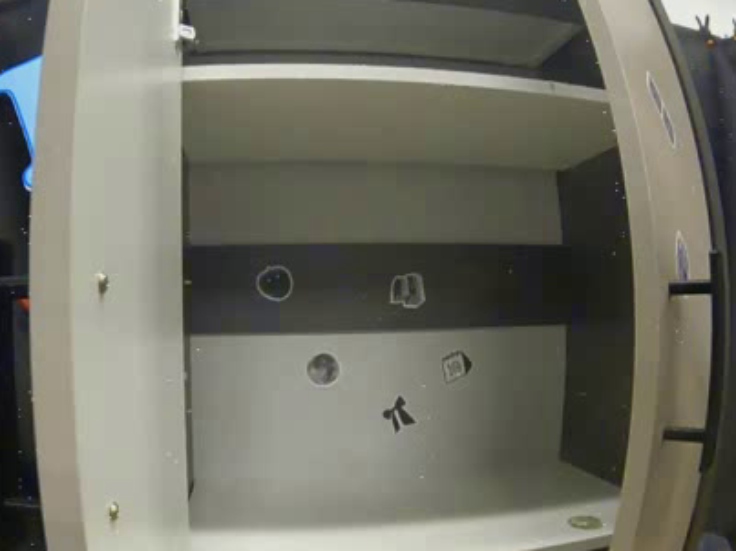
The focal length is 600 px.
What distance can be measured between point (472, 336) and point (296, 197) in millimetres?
277

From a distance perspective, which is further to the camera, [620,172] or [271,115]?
[620,172]

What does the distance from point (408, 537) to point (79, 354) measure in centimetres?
41.9

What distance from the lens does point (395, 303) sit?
0.682 meters

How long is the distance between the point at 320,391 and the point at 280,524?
0.190 m

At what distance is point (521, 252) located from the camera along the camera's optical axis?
728 millimetres

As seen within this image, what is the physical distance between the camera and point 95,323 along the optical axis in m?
0.184

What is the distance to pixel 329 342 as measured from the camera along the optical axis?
66.0cm

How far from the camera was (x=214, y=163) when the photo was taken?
635 mm

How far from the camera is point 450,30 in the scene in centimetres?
62.2

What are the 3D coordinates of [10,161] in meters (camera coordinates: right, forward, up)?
(-0.612, 0.886, 0.246)

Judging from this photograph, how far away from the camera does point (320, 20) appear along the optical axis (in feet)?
1.916

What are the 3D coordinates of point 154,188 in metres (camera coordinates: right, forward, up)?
(-0.110, 0.294, 0.054)

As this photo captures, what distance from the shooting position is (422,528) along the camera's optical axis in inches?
19.91

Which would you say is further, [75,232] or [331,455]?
[331,455]

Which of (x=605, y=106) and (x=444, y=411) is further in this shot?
(x=444, y=411)

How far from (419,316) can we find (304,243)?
0.538 ft
